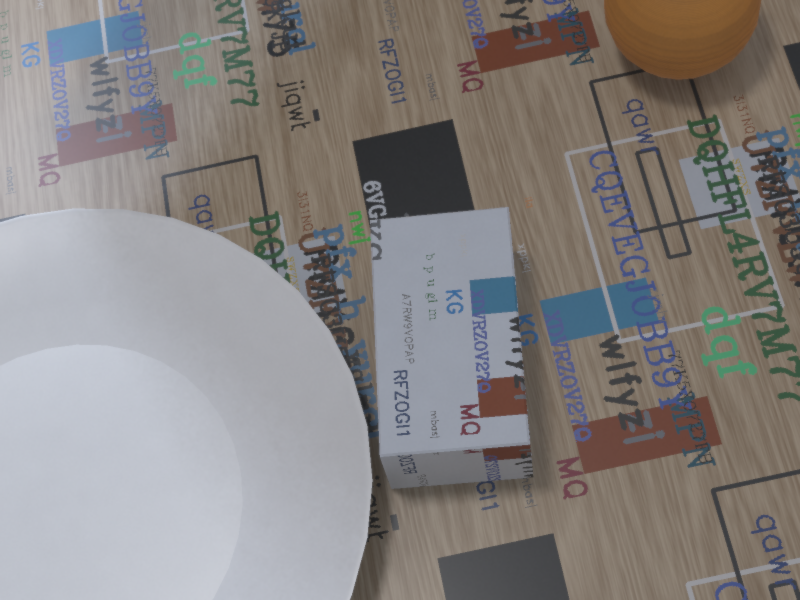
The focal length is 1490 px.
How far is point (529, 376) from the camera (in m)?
0.605
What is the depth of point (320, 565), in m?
0.561
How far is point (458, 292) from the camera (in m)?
0.583
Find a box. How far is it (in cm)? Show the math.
Position in the image: (448, 350)
Edges: (434, 214), (458, 483)
Size in pixels = √((458 − 434)² + (483 − 214)²) = 270 px
Actual size ≈ 10.8 cm
Depth = focal length × actual size ÷ size in pixels = 1490 × 10.8 ÷ 270 = 59.6 cm
